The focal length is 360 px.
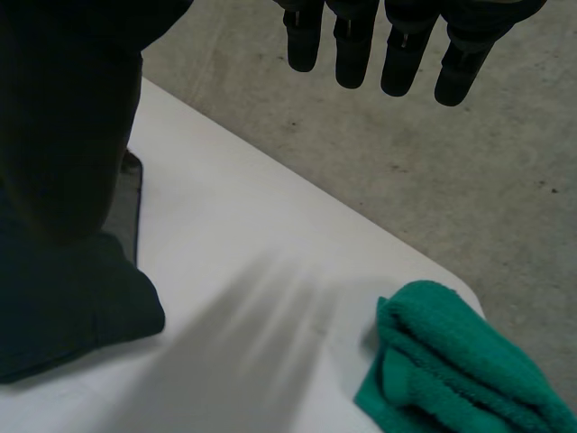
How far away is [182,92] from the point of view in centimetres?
71.5

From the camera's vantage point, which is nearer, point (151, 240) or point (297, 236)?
point (151, 240)

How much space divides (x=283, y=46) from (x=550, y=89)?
0.431 metres

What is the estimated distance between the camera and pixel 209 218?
0.383 metres

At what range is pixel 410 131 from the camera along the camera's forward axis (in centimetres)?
60.9

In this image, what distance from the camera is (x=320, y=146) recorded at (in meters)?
0.663

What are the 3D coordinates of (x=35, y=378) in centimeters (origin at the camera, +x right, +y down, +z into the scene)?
(-12.5, 8.3, 17.7)

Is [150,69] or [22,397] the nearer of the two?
[22,397]

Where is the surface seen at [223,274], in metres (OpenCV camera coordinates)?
(-0.055, 0.054, 0.315)

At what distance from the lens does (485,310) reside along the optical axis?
65.7cm

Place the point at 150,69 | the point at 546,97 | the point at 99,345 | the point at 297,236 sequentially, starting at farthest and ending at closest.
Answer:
the point at 150,69 → the point at 546,97 → the point at 297,236 → the point at 99,345

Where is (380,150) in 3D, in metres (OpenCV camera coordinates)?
(0.170, -0.113, 0.632)

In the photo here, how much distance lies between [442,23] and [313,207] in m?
0.350

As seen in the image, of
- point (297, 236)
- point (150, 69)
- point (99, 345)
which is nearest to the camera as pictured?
point (99, 345)

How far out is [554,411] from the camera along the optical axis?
0.233 meters

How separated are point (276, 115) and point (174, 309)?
491 mm

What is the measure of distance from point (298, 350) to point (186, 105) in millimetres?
571

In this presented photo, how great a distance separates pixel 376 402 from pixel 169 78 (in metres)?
0.684

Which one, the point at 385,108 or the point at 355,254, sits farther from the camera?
the point at 385,108

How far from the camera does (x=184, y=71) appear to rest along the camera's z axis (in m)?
0.701

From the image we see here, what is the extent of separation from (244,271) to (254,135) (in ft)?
1.362

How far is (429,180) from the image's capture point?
62.2cm

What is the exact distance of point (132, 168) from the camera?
1.232 ft
